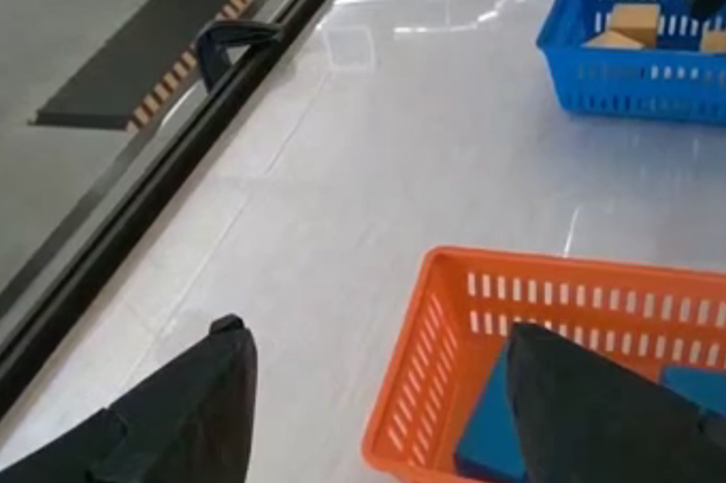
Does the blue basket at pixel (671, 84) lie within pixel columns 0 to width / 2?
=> no
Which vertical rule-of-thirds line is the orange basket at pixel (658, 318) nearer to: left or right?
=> right
